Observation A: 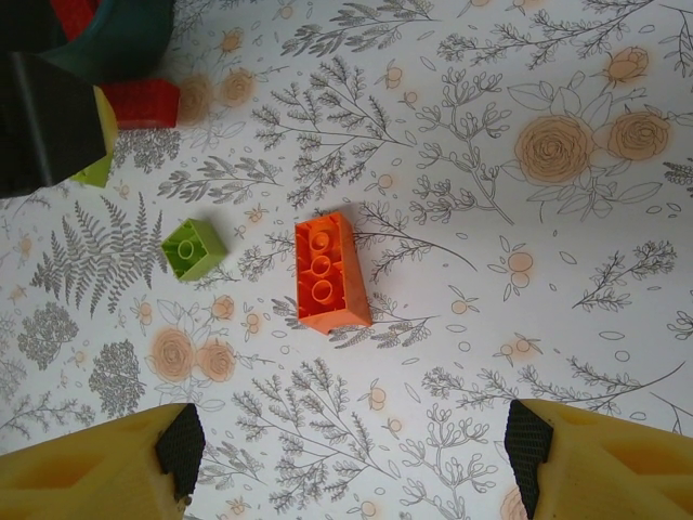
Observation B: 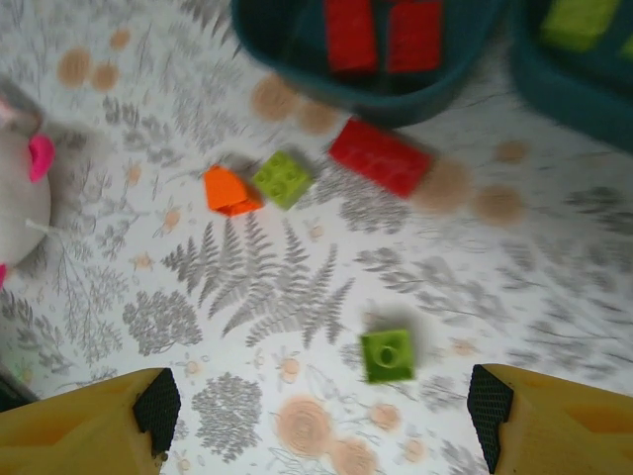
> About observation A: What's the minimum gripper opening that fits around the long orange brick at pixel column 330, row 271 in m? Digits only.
0.040
